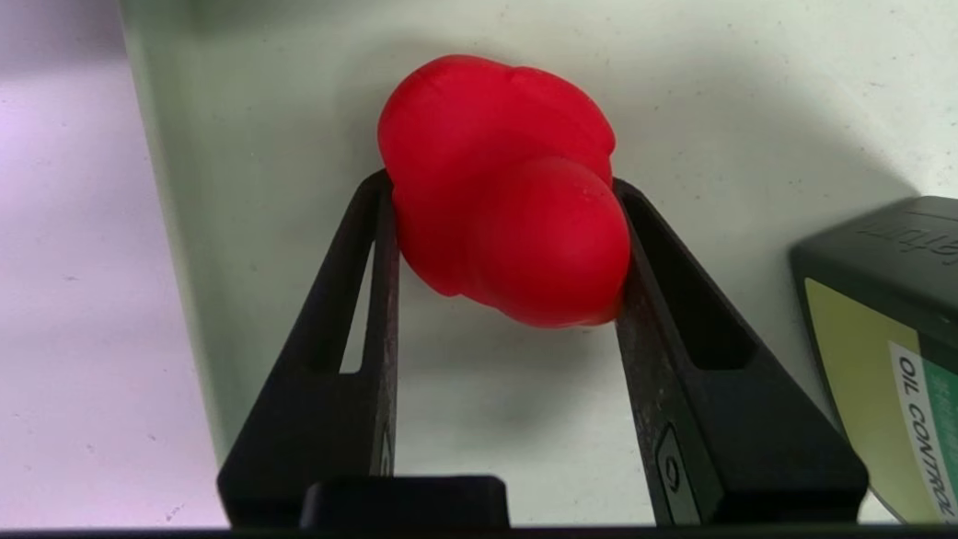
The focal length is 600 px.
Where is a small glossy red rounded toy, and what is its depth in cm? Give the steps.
Position in the image: (492, 132)
Edges: (485, 59), (522, 321)
Size in pixels = √((522 - 485)² + (321 - 59)²) = 265 px
Actual size ≈ 5.4 cm
Depth = focal length · actual size / size in pixels = 600 · 5.4 / 265 = 12.2 cm
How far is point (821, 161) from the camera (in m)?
0.122
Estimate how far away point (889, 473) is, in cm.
11.1
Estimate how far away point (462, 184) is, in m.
0.116
